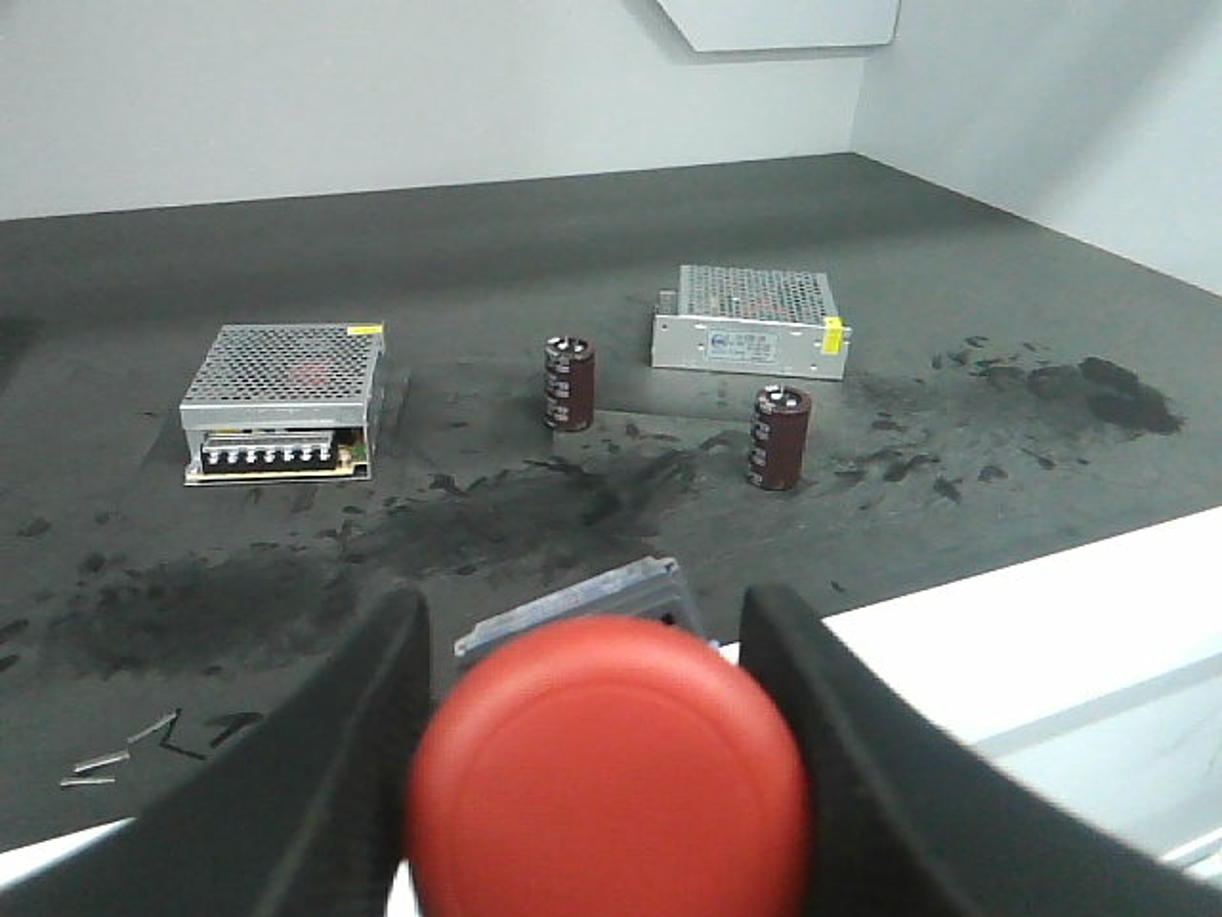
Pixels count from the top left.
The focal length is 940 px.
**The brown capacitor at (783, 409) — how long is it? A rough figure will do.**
6 cm.

